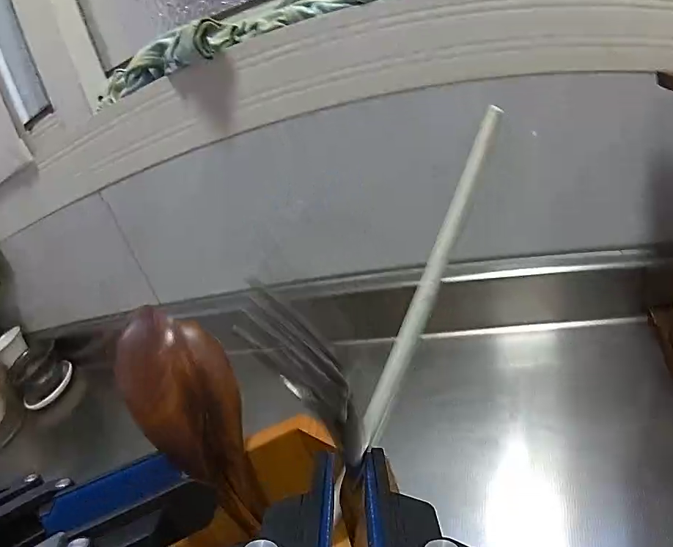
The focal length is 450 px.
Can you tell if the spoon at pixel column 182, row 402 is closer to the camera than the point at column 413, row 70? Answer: Yes
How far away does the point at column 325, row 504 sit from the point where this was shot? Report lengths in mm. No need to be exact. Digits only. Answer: 88
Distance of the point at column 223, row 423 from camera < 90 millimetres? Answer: No
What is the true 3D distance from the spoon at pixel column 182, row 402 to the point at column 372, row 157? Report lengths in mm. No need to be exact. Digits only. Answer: 219
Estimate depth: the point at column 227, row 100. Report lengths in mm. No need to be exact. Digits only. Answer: 304
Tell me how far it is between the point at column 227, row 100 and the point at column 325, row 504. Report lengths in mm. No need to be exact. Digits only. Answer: 288
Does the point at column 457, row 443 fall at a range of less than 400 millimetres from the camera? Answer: Yes
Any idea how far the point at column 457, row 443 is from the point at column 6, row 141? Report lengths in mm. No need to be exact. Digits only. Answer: 475
